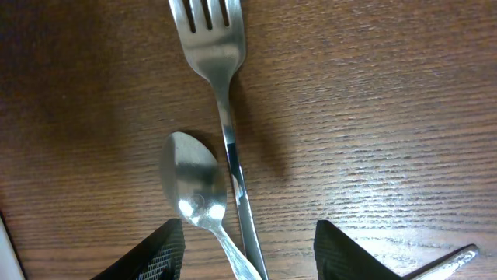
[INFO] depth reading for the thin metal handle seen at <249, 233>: 123 millimeters
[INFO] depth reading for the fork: 100 millimeters
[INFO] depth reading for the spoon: 117 millimeters
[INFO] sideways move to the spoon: Left by 24 millimeters
